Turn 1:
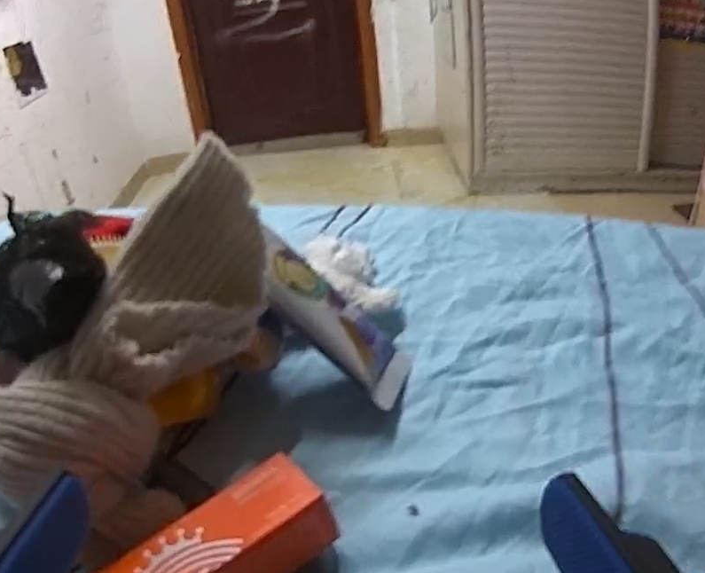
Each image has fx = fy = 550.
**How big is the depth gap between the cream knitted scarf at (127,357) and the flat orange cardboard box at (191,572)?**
about 0.025 metres

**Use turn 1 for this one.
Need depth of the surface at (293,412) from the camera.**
about 0.215 metres

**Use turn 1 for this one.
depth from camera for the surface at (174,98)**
about 2.449 metres

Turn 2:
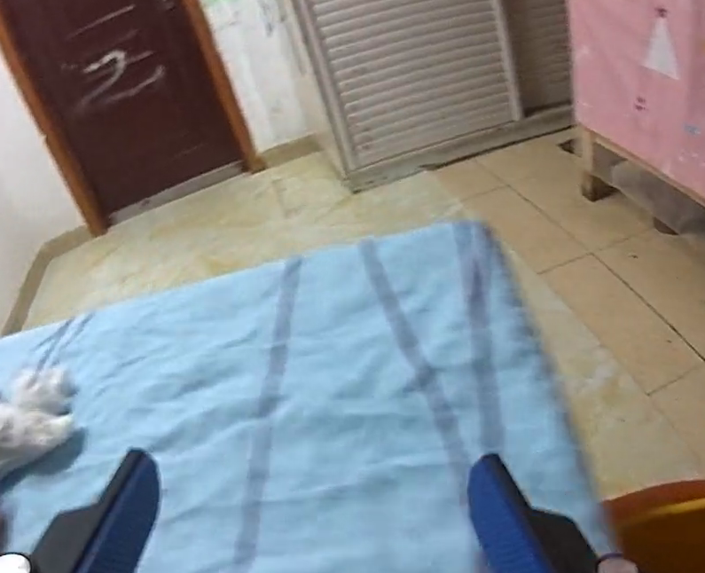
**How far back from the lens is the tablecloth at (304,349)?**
about 0.251 metres

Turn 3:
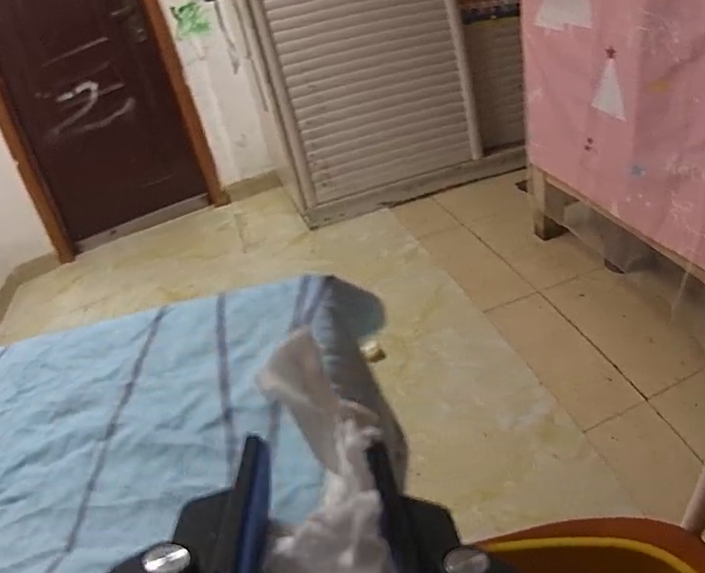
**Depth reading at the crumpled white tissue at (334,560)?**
about 0.088 metres

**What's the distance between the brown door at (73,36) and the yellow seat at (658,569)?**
about 2.672 metres

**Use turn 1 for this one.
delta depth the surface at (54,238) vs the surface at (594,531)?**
about 0.073 metres

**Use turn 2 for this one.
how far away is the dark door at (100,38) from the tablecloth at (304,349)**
about 2.440 metres

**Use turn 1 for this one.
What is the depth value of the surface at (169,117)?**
about 2.497 metres

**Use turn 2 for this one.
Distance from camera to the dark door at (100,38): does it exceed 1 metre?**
yes

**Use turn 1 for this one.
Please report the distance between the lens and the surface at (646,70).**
about 1.773 metres

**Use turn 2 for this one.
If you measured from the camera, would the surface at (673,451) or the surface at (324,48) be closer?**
the surface at (673,451)

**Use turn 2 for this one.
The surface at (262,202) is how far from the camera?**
about 2.260 metres

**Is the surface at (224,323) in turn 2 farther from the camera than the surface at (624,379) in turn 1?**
yes

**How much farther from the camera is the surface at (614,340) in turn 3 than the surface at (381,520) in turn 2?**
1.127 metres

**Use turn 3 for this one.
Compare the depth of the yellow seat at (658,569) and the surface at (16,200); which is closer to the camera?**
the yellow seat at (658,569)

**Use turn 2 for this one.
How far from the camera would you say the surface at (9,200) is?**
about 2.250 metres

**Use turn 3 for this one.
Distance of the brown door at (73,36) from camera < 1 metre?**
no

